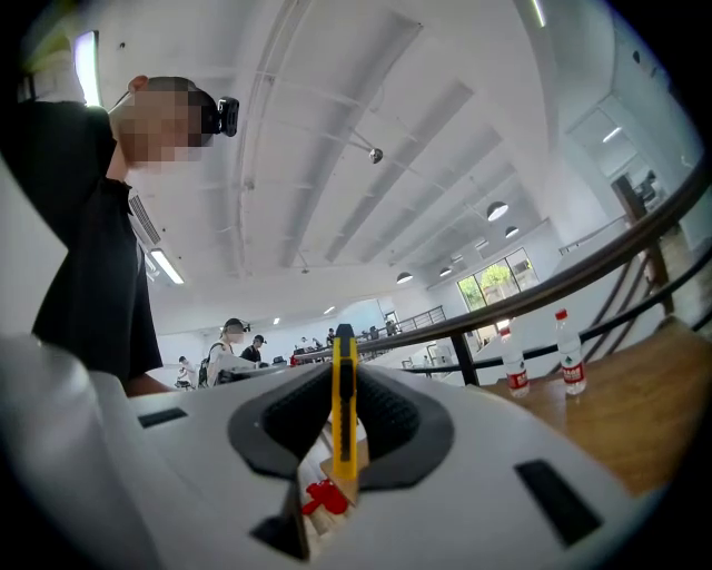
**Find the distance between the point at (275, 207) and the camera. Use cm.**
around 279.4 cm

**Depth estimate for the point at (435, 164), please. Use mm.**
around 2828 mm

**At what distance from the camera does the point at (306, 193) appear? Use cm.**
around 277.8 cm

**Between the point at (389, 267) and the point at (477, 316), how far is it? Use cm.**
around 595.9 cm

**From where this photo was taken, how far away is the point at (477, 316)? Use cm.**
around 54.5 cm

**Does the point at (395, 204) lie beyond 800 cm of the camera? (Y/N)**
N

